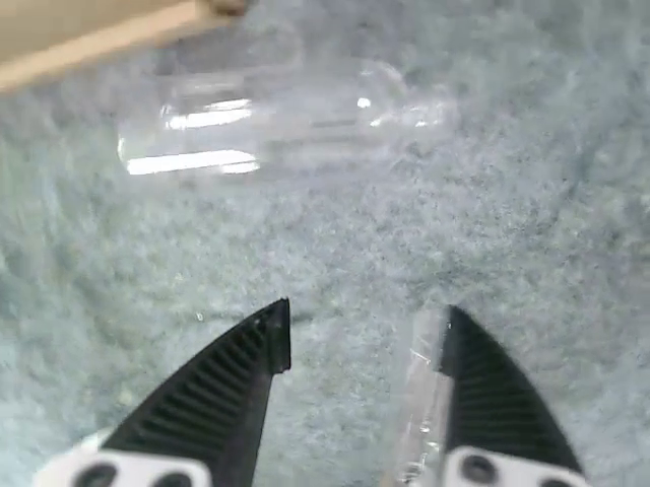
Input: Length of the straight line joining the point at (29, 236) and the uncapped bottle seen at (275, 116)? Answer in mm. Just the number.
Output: 126
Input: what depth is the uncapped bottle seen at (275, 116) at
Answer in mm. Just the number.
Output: 188
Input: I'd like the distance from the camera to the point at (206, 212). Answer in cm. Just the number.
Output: 20.4
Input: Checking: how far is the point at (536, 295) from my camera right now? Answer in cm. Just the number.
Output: 22.2
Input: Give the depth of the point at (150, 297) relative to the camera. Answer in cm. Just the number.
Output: 22.1
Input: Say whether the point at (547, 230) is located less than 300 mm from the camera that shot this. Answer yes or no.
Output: Yes.
